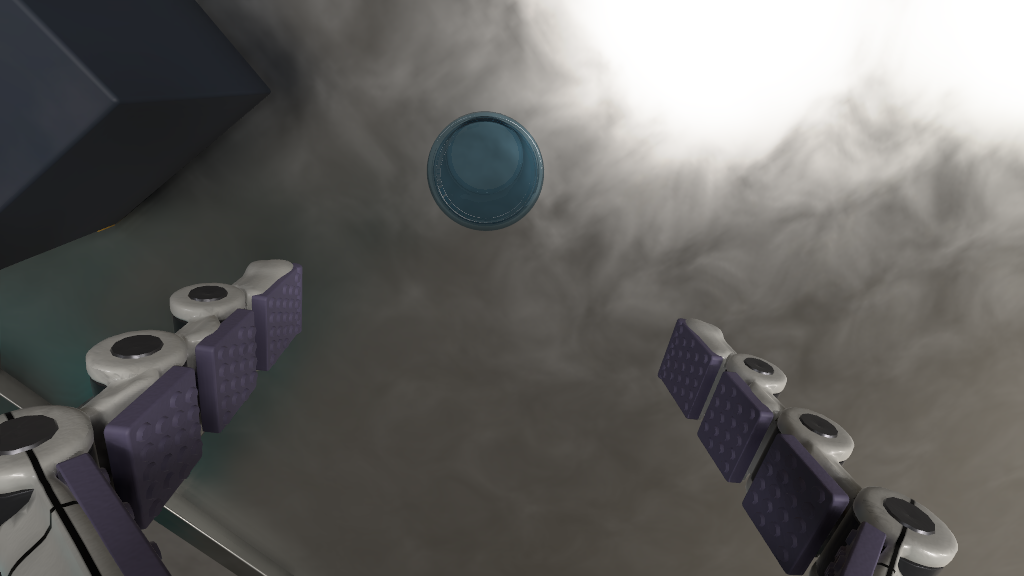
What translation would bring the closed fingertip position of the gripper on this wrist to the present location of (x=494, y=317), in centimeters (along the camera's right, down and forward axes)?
(-0.7, 1.1, 20.0)

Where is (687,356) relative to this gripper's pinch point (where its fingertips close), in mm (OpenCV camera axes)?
(59, 10, -7)

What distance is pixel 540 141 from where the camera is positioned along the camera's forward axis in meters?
0.30

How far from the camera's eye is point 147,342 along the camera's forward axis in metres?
0.09

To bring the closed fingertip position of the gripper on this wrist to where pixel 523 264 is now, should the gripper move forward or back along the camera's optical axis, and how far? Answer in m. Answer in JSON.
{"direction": "forward", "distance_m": 0.184}

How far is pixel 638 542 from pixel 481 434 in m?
0.20

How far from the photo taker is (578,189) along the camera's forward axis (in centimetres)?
31.3

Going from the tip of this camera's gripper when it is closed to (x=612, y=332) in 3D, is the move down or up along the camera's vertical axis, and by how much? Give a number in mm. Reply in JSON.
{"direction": "down", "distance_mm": 23}

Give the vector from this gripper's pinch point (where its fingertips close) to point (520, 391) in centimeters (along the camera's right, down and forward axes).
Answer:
(1.3, 7.2, 22.8)

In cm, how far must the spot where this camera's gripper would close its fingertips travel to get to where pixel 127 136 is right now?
17.2

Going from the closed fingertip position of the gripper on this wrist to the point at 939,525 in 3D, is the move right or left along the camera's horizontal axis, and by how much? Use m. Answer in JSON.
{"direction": "right", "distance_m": 0.082}

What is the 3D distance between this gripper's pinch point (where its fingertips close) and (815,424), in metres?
0.09

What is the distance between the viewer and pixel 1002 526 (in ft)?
1.57

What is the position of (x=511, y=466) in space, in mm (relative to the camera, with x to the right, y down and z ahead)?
(0, 154, 408)

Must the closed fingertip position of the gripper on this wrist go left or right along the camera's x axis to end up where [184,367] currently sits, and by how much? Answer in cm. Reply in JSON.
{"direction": "left", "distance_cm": 5.5}

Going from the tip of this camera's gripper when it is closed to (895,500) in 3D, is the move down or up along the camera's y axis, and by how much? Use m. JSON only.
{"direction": "down", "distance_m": 0.028}

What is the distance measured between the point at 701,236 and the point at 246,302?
0.30 m

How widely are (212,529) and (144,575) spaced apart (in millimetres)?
451

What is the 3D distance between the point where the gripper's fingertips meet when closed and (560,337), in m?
0.22

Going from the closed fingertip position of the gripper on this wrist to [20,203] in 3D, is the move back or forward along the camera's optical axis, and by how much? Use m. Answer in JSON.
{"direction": "forward", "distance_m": 0.030}
